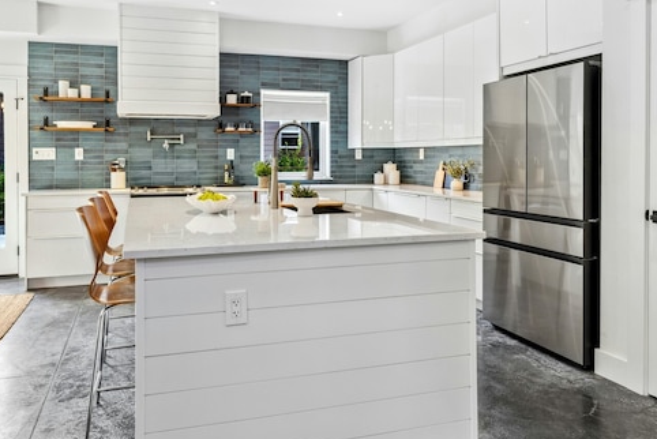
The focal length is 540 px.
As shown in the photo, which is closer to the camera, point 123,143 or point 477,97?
point 477,97

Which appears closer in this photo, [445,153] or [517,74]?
[517,74]

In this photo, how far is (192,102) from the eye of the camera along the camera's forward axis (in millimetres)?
5432

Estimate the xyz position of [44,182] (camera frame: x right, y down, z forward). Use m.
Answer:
(-2.93, -0.39, 5.45)

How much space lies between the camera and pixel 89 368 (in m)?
3.13

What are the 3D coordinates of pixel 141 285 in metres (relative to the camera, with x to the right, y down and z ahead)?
(-0.63, 0.22, 1.80)

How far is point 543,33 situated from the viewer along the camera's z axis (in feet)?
12.0

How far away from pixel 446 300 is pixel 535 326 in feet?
5.19

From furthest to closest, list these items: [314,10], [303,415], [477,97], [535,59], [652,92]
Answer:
[314,10] > [477,97] > [535,59] > [652,92] > [303,415]

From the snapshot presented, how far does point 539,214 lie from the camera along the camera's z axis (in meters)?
3.45

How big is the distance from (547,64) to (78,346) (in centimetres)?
362

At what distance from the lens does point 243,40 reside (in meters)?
5.72

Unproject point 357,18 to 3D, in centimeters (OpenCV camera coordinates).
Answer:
(30, -211, 571)

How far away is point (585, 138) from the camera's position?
3.13 m

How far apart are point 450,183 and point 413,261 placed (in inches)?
139

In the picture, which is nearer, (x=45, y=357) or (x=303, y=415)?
(x=303, y=415)

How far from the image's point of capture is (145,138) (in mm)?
5762

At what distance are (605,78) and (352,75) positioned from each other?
3.62 m

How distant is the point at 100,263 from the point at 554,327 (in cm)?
264

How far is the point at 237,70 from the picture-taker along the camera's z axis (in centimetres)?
604

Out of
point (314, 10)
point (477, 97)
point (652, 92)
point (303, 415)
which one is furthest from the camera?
point (314, 10)

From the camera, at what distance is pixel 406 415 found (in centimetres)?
220

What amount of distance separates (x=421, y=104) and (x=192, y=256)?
3.99 meters
